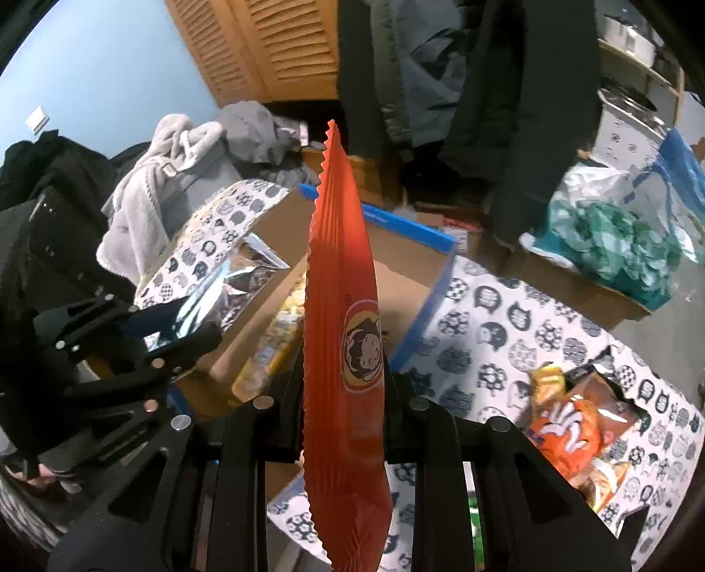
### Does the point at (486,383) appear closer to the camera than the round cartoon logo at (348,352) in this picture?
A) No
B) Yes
A) No

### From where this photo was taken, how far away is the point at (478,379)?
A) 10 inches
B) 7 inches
A) 10 inches

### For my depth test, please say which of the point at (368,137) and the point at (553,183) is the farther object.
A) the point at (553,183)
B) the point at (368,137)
B) the point at (368,137)

